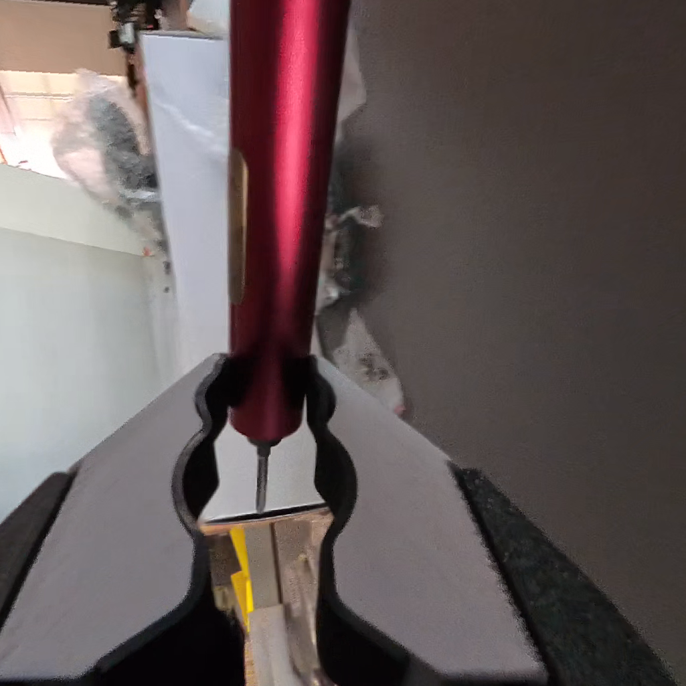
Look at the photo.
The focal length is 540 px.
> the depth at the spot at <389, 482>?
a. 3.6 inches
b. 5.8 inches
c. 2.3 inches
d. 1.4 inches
a
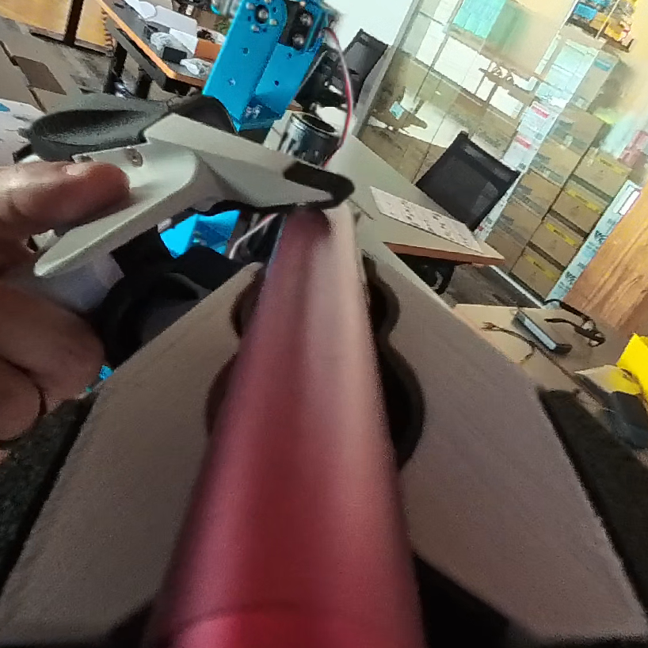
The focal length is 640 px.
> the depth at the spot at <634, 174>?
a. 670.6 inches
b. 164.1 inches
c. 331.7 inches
b
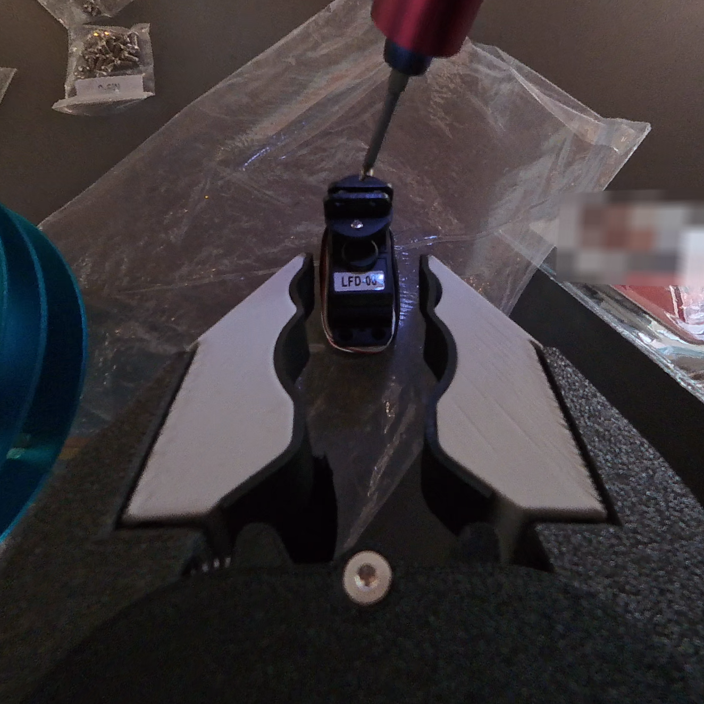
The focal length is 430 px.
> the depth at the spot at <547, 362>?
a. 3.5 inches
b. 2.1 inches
a
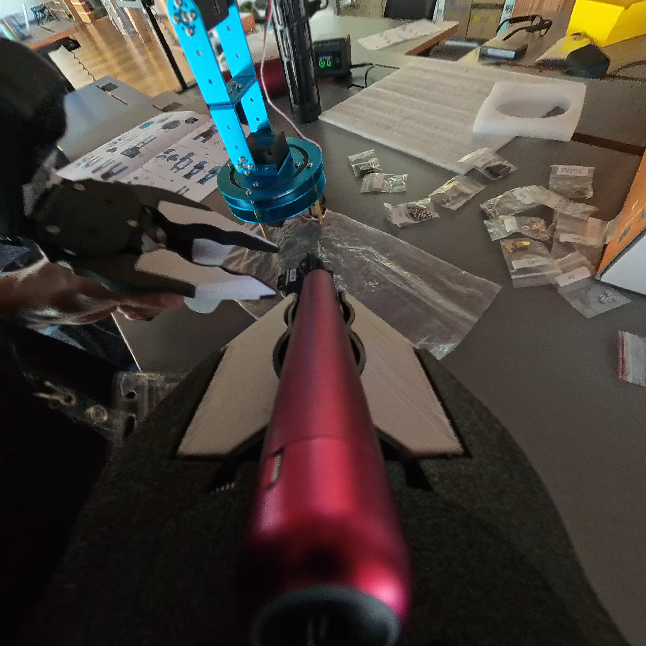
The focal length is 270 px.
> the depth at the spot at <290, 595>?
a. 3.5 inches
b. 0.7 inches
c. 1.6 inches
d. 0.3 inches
c
